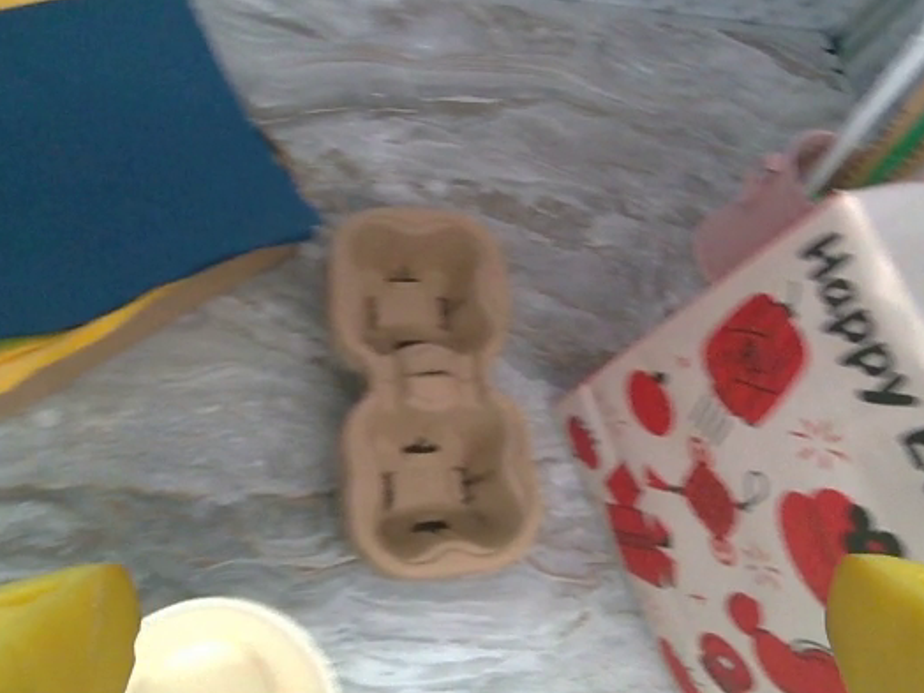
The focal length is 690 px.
How far to go forward till I'm level with the blue book, in centimeters?
Answer:
Estimated 30.2 centimetres.
Check the distance from my fingertips to the paper bag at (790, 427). Use centimeters.
Answer:
About 23.0 centimetres.
How far must I translate sideways so my jaws align with the blue book, in centimeters?
Answer:
21.2 centimetres to the left or so.
